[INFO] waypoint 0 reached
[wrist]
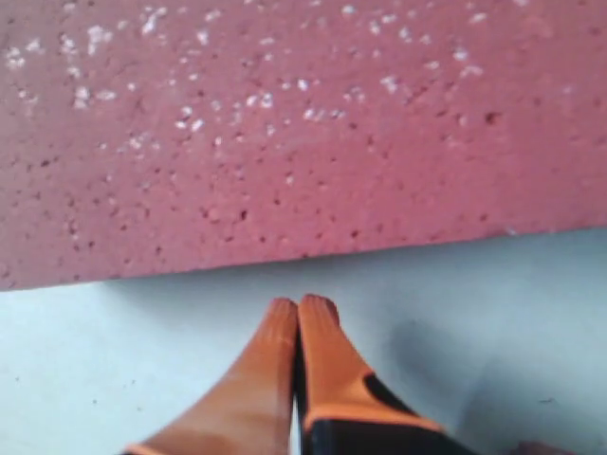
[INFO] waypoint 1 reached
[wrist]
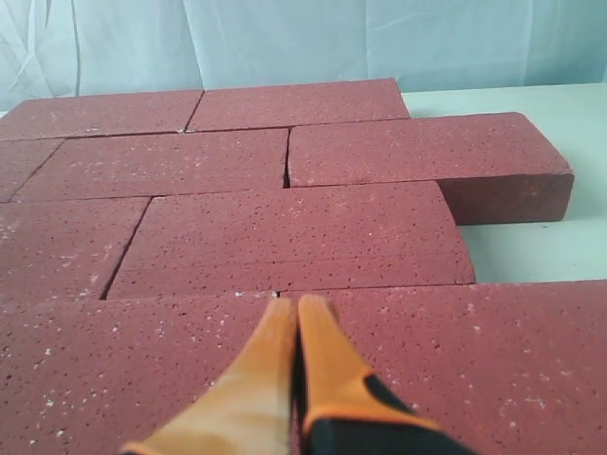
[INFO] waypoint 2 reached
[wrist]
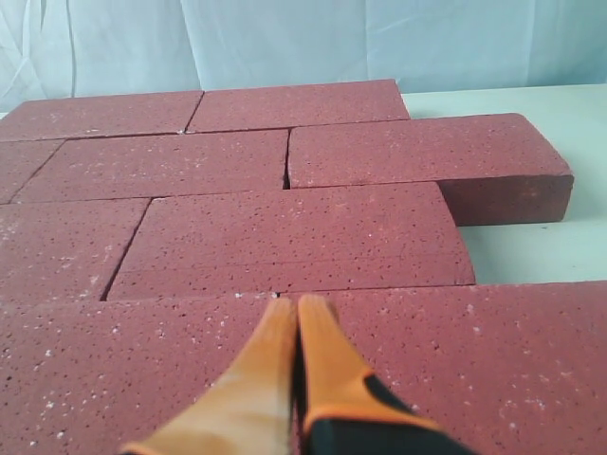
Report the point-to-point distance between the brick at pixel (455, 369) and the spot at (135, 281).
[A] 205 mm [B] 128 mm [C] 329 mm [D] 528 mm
[A] 205 mm
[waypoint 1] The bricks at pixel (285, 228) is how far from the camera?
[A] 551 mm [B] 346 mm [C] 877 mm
[B] 346 mm
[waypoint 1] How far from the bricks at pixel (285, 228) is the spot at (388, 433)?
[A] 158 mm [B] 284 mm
[B] 284 mm
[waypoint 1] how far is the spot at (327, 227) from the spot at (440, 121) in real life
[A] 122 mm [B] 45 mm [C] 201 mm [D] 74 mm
[C] 201 mm
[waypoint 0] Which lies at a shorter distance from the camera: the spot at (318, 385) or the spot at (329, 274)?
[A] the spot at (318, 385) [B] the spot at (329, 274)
[A] the spot at (318, 385)
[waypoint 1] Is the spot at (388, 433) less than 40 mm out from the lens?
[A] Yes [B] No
[B] No
